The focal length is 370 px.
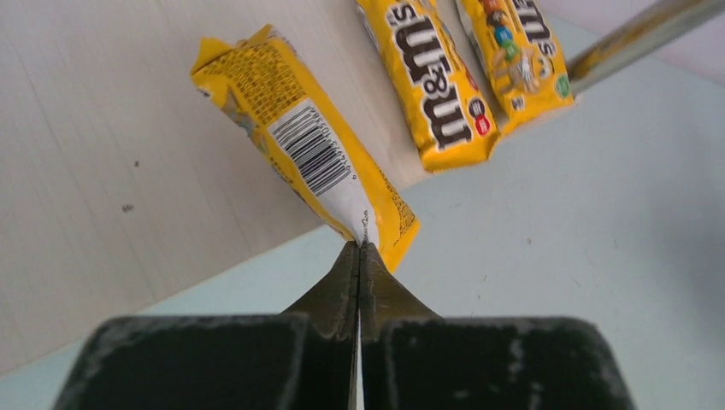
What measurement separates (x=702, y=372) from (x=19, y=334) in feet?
1.683

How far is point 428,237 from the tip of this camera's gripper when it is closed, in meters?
0.142

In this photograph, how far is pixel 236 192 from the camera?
0.178 meters

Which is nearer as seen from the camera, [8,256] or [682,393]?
[8,256]

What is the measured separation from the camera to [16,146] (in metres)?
0.152

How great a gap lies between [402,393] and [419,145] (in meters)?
0.181

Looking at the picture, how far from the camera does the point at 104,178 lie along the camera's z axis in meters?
0.160

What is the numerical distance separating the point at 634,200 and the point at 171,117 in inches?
16.34

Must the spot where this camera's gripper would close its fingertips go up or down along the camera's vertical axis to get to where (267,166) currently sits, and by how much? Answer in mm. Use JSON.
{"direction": "up", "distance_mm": 38}

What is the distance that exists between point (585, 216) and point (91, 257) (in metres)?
0.371

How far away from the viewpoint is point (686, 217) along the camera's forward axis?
389 mm

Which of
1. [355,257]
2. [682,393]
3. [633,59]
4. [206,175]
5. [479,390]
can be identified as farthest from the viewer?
[682,393]

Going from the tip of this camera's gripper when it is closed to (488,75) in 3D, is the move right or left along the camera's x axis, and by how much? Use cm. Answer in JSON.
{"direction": "right", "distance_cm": 8.0}

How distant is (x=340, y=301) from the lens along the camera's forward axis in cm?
8.6

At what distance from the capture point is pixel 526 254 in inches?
12.17

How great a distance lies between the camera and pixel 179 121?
0.576 feet

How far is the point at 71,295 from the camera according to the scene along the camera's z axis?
0.148 meters

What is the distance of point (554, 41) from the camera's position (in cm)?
23.9

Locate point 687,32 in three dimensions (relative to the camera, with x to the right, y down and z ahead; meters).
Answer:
(0.176, -0.095, 0.198)

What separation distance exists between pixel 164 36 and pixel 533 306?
0.315 metres

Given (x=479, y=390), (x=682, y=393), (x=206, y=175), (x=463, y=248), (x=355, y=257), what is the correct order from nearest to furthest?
(x=479, y=390) → (x=355, y=257) → (x=206, y=175) → (x=463, y=248) → (x=682, y=393)

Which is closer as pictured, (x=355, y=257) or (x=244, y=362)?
(x=244, y=362)

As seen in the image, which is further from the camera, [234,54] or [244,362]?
[234,54]

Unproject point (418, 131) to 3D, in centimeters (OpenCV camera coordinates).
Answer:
(2.9, -4.1, 20.0)

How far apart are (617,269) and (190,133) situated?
1.223ft

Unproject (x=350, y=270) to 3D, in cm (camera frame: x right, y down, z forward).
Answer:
(-0.4, 1.9, 11.1)

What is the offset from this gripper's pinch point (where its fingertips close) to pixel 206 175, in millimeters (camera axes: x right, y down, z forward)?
(-74, -33, 25)
